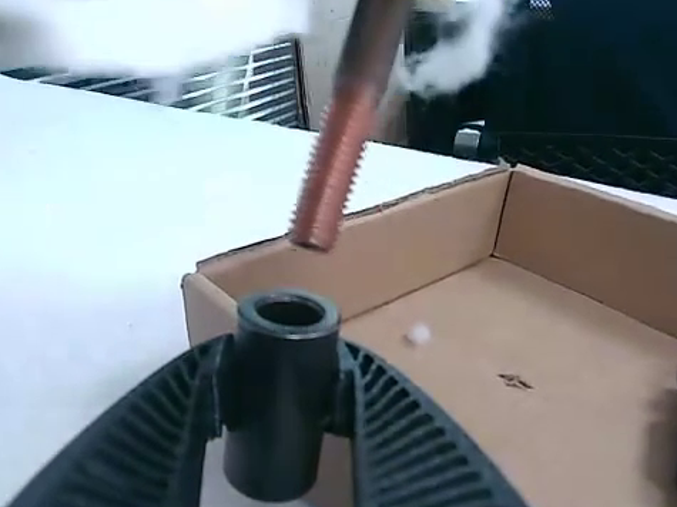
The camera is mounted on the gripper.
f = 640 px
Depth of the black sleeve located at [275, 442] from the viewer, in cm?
I'd say 11.6 cm.
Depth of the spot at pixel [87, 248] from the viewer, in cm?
I'd say 28.4 cm.
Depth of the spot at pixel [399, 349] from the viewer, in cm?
I'd say 20.9 cm.
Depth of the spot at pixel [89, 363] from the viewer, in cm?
I'd say 21.1 cm.
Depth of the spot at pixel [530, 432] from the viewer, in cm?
I'd say 17.8 cm.
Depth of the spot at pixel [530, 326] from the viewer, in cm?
I'd say 22.2 cm.
